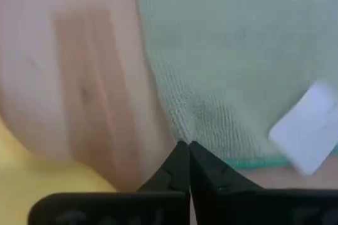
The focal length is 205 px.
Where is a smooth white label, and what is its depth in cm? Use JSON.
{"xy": [311, 127], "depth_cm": 12.8}
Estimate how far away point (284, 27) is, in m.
0.14
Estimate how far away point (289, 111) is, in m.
0.13
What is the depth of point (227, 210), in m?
0.05
